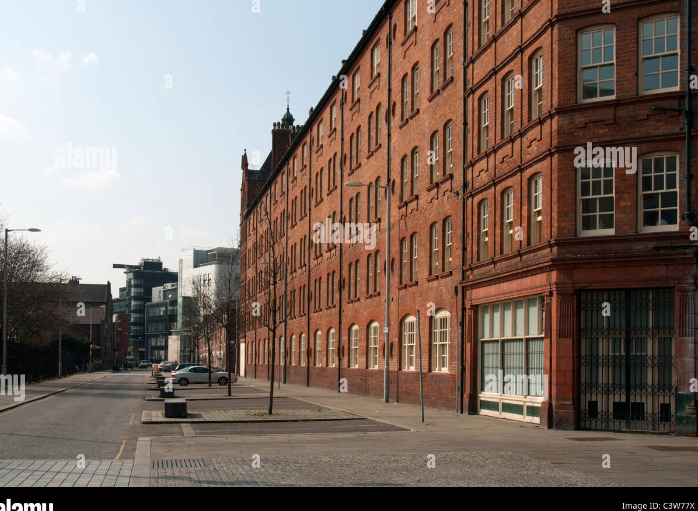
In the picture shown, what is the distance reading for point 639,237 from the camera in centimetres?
1937

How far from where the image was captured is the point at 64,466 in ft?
42.4

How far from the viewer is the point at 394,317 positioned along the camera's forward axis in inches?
1402

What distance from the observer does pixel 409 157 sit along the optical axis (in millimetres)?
34676

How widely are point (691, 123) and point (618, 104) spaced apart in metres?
1.83

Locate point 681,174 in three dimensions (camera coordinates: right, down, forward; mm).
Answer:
(8090, -1963, 19220)

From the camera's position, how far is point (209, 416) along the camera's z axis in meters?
25.6

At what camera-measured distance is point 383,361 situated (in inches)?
1449

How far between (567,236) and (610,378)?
3747mm

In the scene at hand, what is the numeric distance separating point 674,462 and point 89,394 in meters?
37.1

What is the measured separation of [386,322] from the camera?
34020 mm

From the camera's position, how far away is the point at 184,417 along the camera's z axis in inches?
964

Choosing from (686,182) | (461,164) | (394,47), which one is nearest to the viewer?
(686,182)

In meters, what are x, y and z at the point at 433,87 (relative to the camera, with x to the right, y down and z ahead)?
(3.40, -6.77, 31.90)

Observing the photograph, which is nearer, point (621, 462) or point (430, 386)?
point (621, 462)

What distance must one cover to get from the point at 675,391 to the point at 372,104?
26.3 meters

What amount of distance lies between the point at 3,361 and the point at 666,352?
124 ft

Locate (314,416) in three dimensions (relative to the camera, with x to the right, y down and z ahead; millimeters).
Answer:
(-1094, 5171, 25220)

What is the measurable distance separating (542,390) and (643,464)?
7847mm

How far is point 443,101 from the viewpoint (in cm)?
3019

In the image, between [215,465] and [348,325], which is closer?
[215,465]
